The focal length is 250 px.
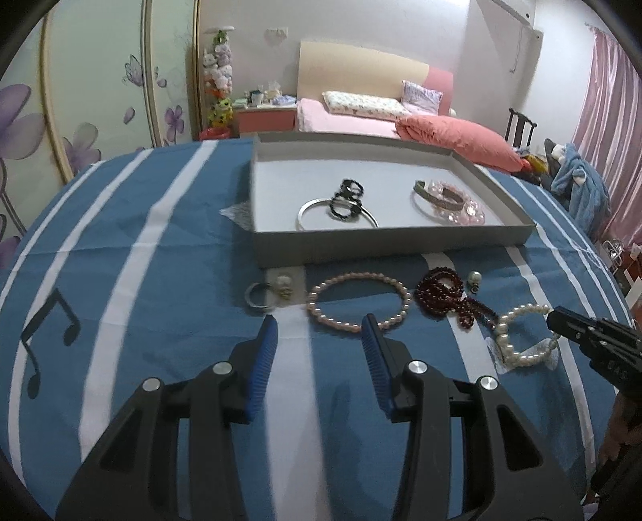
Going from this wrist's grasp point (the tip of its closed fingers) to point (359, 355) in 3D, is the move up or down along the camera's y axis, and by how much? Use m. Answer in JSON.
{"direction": "down", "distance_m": 0.022}

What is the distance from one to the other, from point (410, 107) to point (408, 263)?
2.106 metres

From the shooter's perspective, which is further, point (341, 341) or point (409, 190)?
point (409, 190)

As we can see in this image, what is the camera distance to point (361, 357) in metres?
0.140

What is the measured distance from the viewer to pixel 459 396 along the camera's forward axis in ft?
0.202

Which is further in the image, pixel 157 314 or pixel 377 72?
pixel 377 72

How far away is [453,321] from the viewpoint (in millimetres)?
161

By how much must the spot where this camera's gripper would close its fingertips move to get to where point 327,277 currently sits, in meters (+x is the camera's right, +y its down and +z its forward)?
(0.005, -0.024, 0.047)

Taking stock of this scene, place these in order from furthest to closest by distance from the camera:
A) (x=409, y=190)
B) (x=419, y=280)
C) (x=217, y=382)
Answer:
(x=409, y=190), (x=419, y=280), (x=217, y=382)

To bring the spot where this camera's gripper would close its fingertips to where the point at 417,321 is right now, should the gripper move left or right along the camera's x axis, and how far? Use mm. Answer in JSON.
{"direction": "right", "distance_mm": 68}

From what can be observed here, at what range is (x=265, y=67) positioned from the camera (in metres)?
1.548

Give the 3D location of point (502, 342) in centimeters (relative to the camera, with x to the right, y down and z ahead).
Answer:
(14.1, 6.3, 14.5)

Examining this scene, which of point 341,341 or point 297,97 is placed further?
point 297,97

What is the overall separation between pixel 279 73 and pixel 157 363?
2236 mm

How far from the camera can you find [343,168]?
0.298 metres

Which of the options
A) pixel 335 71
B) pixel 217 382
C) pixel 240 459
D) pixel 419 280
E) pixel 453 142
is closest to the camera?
pixel 217 382

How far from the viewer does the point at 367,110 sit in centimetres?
153.2

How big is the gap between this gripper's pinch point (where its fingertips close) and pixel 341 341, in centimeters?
2.5

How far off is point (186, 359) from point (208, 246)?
0.096 metres

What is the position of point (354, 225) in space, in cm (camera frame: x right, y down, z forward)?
(3.1, -3.2, 22.0)

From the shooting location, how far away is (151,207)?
0.218 metres

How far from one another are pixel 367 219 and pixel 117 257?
0.238 metres

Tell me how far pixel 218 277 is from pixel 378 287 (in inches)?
4.62

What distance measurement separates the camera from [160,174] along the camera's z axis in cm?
26.8

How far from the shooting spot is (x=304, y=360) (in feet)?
0.443

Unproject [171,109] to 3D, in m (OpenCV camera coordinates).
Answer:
(-1.014, -1.036, 1.214)

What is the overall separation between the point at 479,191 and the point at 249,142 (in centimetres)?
36.5
